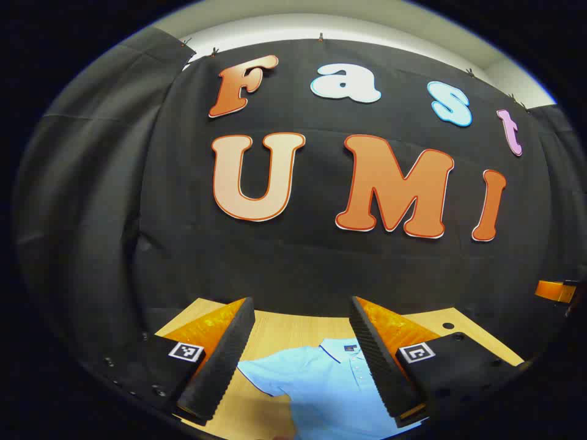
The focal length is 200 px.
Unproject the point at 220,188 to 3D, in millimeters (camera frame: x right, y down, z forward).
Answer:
(-244, -120, 612)

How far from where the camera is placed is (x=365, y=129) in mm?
489

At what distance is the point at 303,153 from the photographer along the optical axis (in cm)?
54.0

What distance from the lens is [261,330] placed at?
522 millimetres

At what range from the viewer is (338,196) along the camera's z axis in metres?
0.537

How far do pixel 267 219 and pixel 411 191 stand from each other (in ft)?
1.433

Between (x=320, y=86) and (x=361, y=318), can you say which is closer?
(x=361, y=318)

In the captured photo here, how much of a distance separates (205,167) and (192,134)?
0.176 m

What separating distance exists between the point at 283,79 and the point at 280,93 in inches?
3.30

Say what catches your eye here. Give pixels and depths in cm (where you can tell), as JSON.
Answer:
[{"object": "black cloth wall", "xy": [303, 256], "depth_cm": 59.2}, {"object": "pale wooden desk", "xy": [291, 330], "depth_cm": 54.1}, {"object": "light blue short-sleeved polo shirt", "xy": [328, 382]}]

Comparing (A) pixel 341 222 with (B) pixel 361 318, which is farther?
(A) pixel 341 222

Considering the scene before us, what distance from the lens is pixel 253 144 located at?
0.571 metres

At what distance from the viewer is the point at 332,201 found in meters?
0.544

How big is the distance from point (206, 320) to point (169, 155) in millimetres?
706

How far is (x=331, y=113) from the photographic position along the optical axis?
0.506 metres

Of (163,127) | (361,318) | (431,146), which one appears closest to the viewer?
(361,318)

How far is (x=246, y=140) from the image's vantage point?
57.3 cm

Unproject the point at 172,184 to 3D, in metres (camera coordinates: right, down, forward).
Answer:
(-0.438, -0.148, 0.596)
